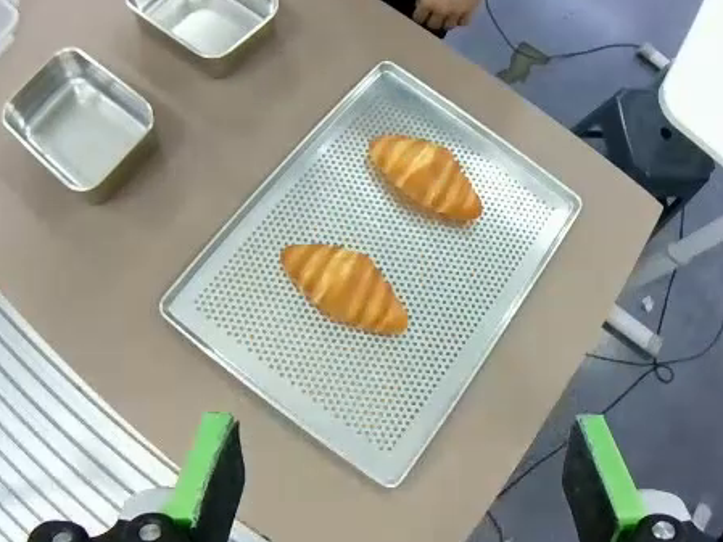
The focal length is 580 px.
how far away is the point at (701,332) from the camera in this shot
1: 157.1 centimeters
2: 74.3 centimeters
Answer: 1
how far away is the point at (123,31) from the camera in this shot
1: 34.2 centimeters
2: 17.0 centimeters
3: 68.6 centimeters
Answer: 3
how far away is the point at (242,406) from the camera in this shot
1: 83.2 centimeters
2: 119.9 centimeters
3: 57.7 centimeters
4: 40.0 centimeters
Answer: 3
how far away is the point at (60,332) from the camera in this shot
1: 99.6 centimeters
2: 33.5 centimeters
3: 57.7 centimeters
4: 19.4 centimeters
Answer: 3
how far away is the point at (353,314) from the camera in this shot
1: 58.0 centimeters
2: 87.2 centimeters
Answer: 1
